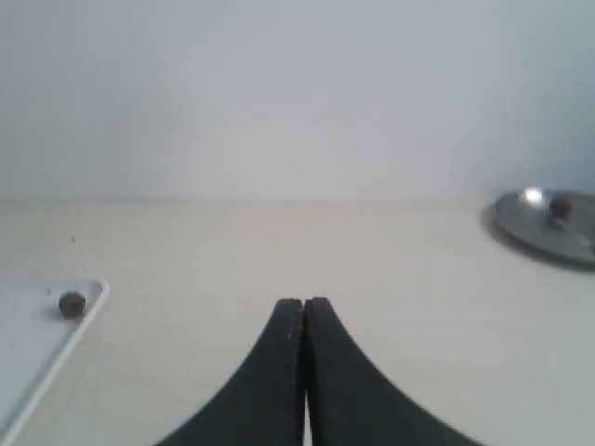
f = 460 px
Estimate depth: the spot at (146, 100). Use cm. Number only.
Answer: 61.2
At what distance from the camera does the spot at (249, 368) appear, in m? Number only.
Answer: 0.084
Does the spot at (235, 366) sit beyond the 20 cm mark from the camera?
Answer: Yes.
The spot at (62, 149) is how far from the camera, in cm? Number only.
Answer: 64.0
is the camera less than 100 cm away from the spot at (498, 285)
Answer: Yes.
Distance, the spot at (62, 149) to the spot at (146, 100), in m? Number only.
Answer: 0.141
